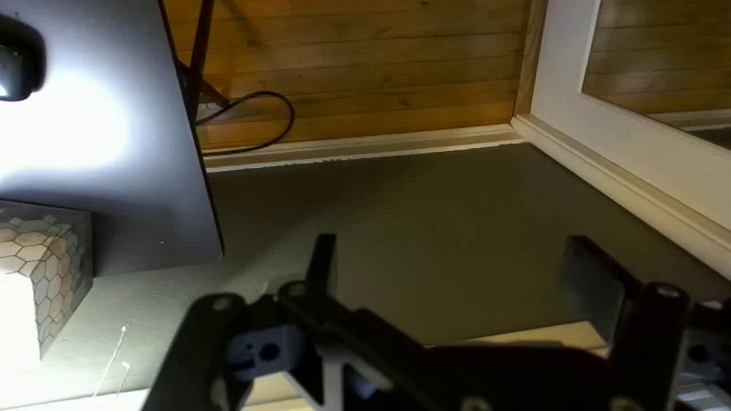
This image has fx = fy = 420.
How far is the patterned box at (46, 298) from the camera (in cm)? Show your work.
Real span ≈ 16.0 cm
Edges: (46, 206), (46, 351)
Apparent span = 351 − 206 = 145 px
Depth = focal length × real span / apparent span = 420 × 16.0 / 145 = 46.3 cm
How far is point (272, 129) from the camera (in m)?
1.18
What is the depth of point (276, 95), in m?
1.14
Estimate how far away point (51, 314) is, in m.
0.43
